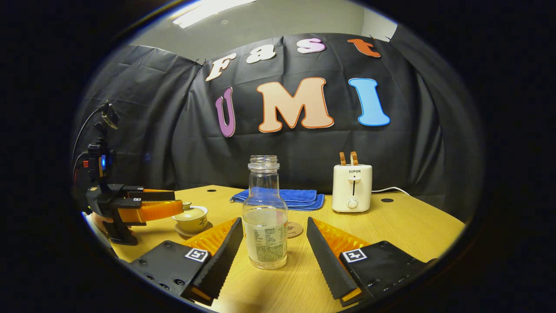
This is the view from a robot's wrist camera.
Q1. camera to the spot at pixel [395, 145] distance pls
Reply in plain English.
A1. Maybe 46.3 cm.

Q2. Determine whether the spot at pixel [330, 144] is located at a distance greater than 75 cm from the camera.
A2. no

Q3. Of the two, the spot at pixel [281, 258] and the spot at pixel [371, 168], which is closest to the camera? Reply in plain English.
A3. the spot at pixel [281, 258]

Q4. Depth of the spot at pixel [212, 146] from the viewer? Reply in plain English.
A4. I'd estimate 84.6 cm.

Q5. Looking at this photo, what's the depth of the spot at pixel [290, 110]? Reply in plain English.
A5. 62.0 cm or so.

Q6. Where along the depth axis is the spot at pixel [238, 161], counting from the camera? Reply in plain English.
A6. I'd estimate 76.9 cm.

